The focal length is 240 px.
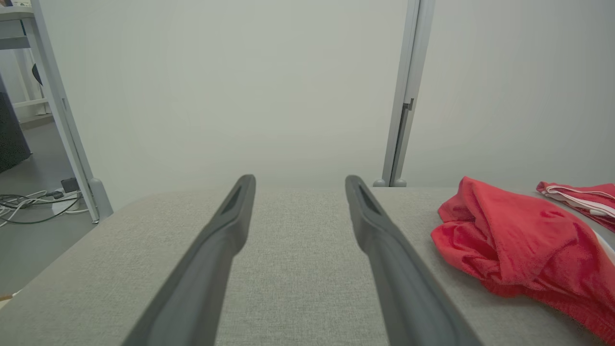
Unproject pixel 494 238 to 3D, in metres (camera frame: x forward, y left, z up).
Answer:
(0.222, -0.181, -0.068)

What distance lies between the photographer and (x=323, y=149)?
0.73 m

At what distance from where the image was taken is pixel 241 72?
2.091 ft

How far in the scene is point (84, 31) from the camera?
1.920 ft

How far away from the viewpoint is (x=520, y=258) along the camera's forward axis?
0.669 feet

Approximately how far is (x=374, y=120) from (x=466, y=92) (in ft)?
0.89

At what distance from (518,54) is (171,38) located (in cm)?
93.9

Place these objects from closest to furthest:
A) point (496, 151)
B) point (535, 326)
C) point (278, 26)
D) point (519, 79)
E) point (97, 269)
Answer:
point (535, 326), point (97, 269), point (278, 26), point (519, 79), point (496, 151)

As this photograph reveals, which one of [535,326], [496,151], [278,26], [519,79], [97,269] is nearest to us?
[535,326]

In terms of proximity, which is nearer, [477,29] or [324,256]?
[324,256]

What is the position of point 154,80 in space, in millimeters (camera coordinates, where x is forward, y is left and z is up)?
(643, 427, 246)

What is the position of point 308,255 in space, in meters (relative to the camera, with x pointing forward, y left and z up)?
(0.296, -0.002, -0.110)

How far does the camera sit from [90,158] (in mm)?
742

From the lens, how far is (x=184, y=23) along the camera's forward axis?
586 mm

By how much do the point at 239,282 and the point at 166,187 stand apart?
661 millimetres

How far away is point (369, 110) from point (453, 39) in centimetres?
28.1

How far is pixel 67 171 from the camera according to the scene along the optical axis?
1297 mm

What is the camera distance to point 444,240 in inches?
11.16

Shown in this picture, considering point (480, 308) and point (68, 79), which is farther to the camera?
point (68, 79)

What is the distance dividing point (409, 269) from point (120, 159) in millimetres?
934

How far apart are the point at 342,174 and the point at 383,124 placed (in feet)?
0.65

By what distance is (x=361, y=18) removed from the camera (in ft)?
1.92

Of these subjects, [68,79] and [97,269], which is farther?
[68,79]
